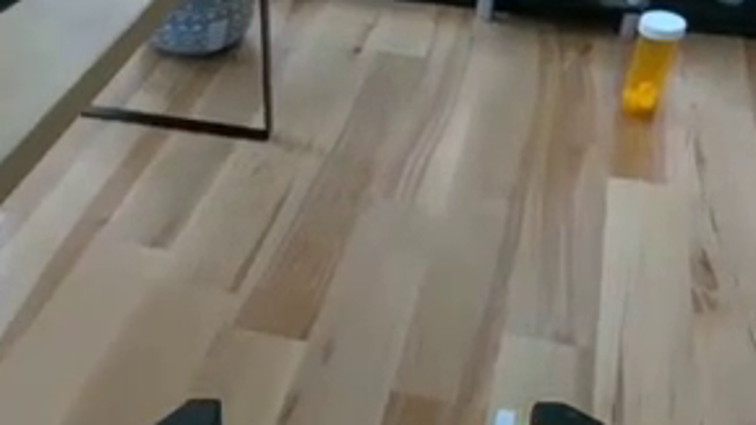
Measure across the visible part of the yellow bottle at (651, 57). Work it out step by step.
True size ≈ 6.4 cm
Edges: (633, 112), (667, 11)
Apparent size = √((667 − 633)² + (112 − 11)²) = 107 px
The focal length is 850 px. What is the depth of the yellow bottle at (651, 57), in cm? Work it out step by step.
Depth = focal length × true size / apparent size = 850 × 6.4 / 107 = 50.8 cm
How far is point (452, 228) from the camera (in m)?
0.463
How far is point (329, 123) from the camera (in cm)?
54.1
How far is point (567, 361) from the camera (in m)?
0.392
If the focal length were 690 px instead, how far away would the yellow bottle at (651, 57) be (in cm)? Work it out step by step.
Depth = focal length × true size / apparent size = 690 × 6.4 / 107 = 41.3 cm
